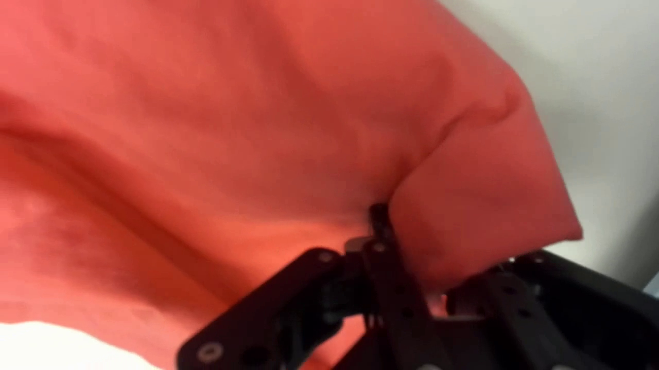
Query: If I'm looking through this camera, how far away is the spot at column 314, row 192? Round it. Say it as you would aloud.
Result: Fifteen centimetres.
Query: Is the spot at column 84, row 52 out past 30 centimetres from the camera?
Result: No.
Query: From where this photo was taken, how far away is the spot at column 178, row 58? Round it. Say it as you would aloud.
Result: Thirteen centimetres.
